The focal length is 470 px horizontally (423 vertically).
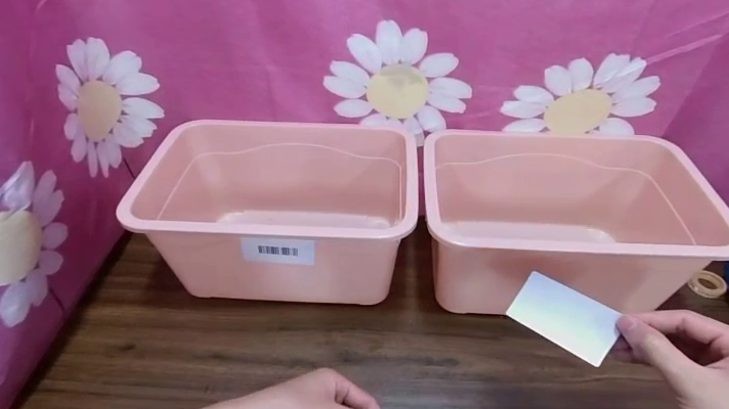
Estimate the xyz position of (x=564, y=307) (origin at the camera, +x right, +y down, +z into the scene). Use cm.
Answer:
(16.1, 9.2, 37.6)

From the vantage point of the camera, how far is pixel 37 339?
525 mm

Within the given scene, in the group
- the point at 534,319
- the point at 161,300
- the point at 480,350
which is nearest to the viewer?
the point at 534,319

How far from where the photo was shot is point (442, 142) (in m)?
0.638

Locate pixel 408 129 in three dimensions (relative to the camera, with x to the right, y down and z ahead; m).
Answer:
(0.060, -0.111, 0.631)

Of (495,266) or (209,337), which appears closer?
(495,266)

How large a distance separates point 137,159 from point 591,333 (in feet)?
1.999

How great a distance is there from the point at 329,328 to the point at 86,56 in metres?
0.448

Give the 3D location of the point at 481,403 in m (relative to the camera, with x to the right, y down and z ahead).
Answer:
(0.126, 0.239, 0.505)

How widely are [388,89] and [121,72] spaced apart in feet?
1.072

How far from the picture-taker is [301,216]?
29.19 inches

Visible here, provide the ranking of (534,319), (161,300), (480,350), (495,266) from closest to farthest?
(534,319), (495,266), (480,350), (161,300)

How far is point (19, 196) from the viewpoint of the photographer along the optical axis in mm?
421

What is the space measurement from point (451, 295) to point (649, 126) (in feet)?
1.155

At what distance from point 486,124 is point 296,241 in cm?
30.3

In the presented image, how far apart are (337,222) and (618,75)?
43.9 centimetres

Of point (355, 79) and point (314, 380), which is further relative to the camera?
point (355, 79)

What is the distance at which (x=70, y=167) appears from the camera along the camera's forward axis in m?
0.512

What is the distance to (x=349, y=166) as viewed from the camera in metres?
0.683

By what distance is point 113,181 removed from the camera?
62.6cm

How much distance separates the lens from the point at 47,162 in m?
0.462

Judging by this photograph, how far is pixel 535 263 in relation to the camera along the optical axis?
492 millimetres

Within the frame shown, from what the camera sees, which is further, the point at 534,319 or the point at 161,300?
the point at 161,300
